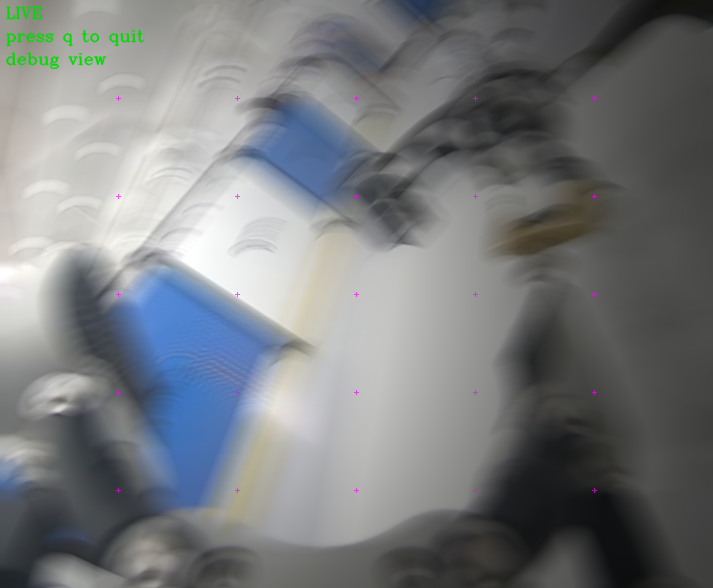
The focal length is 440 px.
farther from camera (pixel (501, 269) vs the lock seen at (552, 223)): pixel (501, 269)
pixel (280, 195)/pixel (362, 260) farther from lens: pixel (280, 195)
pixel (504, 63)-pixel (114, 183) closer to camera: pixel (504, 63)
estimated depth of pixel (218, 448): 2.26m
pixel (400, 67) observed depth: 5.63m
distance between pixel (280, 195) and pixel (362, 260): 1.08m
